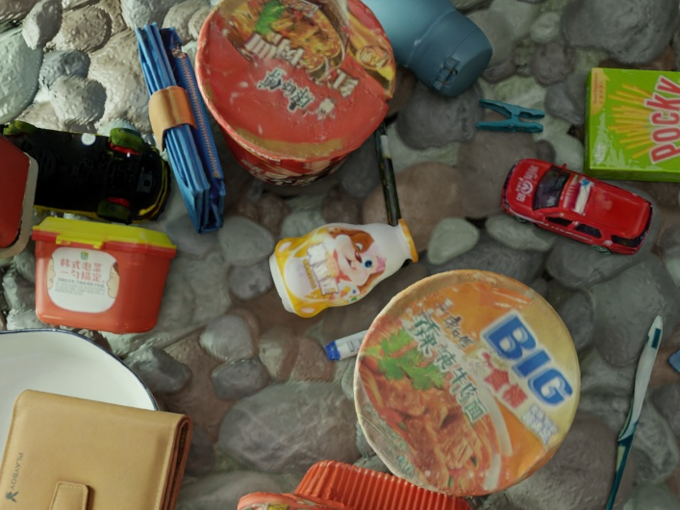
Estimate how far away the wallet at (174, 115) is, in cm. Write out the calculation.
Edge pixels: (153, 23), (209, 232)
True span ≈ 16.2 cm
Span in the image = √((209 - 153)² + (232 - 23)²) = 216 px
Focal length ≈ 880 px
Depth = focal length × true span / span in the image = 880 × 16.2 / 216 = 66.0 cm
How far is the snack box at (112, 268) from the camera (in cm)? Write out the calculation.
Edge pixels: (34, 254), (176, 254)
True span ≈ 10.7 cm
Span in the image = 176 - 34 = 142 px
Depth = focal length × true span / span in the image = 880 × 10.7 / 142 = 66.3 cm
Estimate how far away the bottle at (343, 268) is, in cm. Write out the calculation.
Edge pixels: (274, 286), (413, 239)
True span ≈ 11.2 cm
Span in the image = √((413 - 274)² + (286 - 239)²) = 147 px
Depth = focal length × true span / span in the image = 880 × 11.2 / 147 = 67.0 cm
